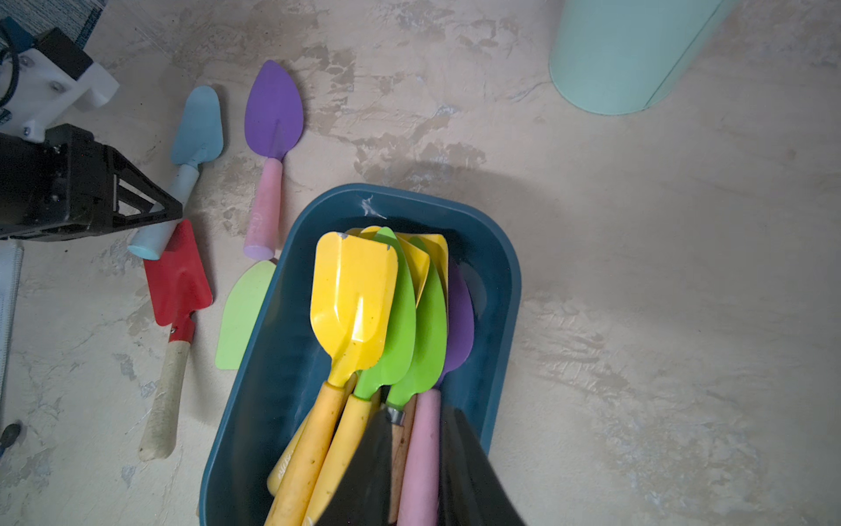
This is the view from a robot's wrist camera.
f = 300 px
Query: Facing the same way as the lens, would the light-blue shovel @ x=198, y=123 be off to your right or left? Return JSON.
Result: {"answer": "left"}
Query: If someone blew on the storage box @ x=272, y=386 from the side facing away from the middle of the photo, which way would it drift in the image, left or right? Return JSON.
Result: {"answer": "right"}
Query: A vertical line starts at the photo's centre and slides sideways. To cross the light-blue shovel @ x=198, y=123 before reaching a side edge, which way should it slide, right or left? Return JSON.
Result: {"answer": "left"}
